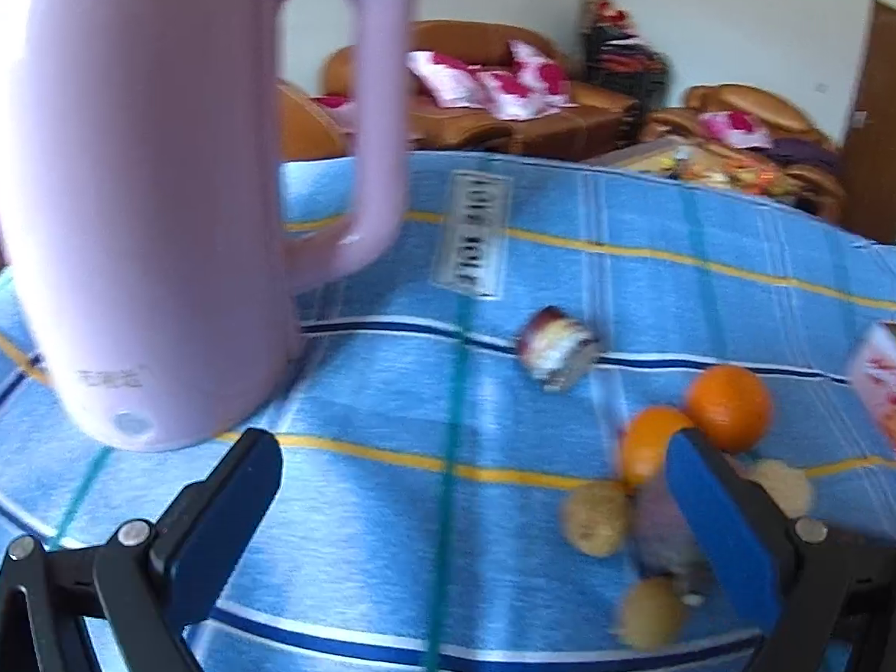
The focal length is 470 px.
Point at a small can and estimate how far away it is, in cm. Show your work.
Location: (558, 345)
Edges: (531, 378), (580, 320)
Size in pixels = √((580 − 531)² + (378 − 320)²) = 76 px
True size ≈ 3.6 cm
Distance from the camera = focal length × true size ÷ size in pixels = 470 × 3.6 ÷ 76 = 22.3 cm
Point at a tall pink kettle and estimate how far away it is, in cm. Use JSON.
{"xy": [140, 157], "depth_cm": 11.2}
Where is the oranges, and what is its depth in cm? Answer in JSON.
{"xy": [729, 408], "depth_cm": 18.6}
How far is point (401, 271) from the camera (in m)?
0.262
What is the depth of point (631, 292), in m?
0.271
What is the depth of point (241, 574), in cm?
12.7
